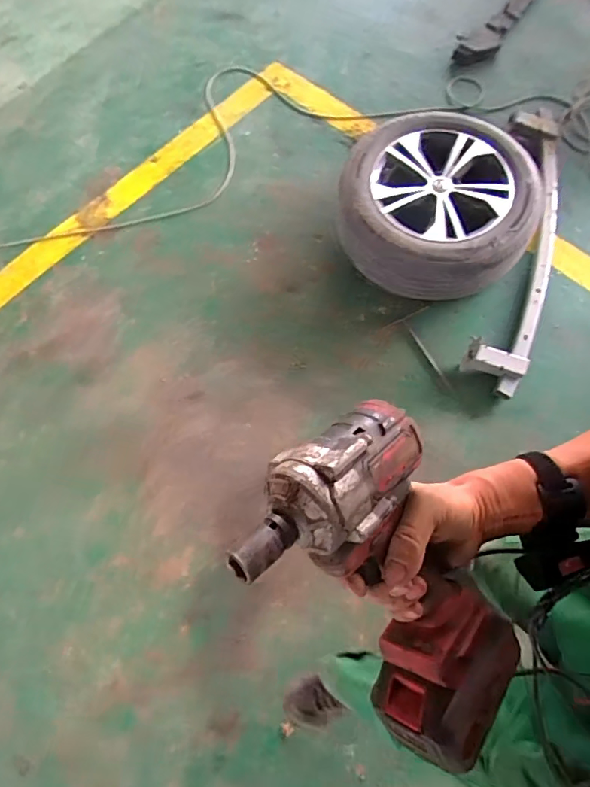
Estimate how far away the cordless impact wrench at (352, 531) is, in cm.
34.2
